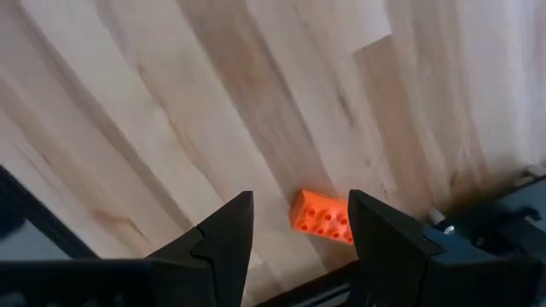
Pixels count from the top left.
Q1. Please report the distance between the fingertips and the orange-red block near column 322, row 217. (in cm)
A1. 14.5

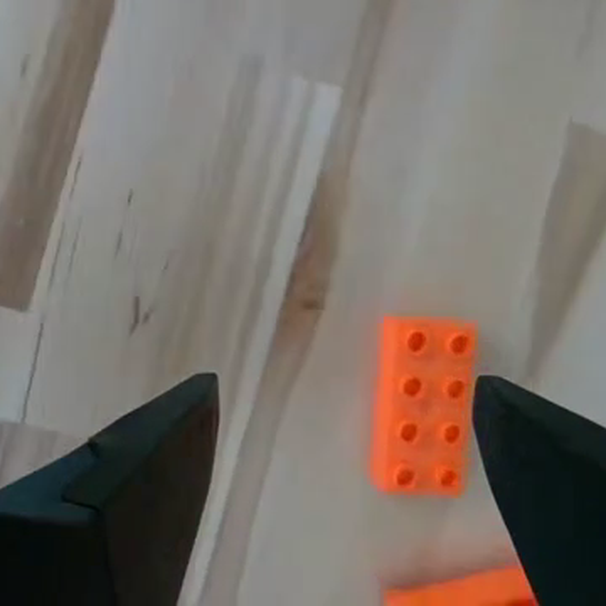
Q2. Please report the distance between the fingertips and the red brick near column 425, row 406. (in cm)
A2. 9.6

